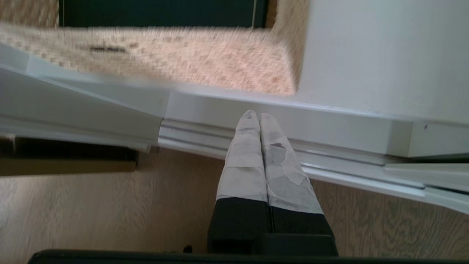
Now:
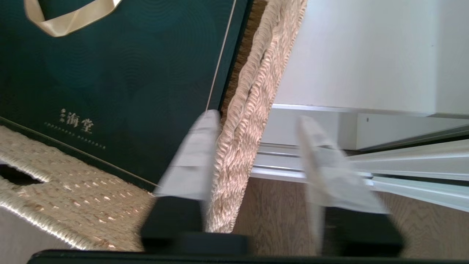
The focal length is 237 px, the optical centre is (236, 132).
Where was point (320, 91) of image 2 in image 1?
[390, 101]
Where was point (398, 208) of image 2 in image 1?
[451, 225]
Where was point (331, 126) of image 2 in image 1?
[381, 131]
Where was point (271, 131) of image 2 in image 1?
[317, 131]
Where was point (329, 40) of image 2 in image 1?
[404, 49]
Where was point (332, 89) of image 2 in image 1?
[403, 100]
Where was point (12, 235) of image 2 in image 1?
[74, 203]
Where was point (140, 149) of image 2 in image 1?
hidden
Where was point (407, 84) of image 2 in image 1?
out of view
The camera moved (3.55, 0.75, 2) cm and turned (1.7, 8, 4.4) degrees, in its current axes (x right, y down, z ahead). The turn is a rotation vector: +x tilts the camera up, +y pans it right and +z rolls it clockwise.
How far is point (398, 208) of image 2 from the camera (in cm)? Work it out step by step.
Match in image 1: (451, 225)
Lens distortion: small
With the camera's turn undone = (451, 225) rotated by (-1.7, -8, -4.4) degrees = (405, 209)
Shift in x = 405 - 398 = 7 px, too small to triangulate
Depth by eye ~ 70.1 cm
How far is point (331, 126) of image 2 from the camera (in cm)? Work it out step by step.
Match in image 1: (381, 131)
Lens distortion: small
With the camera's turn undone = (381, 131) rotated by (-1.7, -8, -4.4) degrees = (339, 129)
Shift in x = 339 - 331 = 8 px, too small to triangulate
Depth by eye ~ 69.2 cm
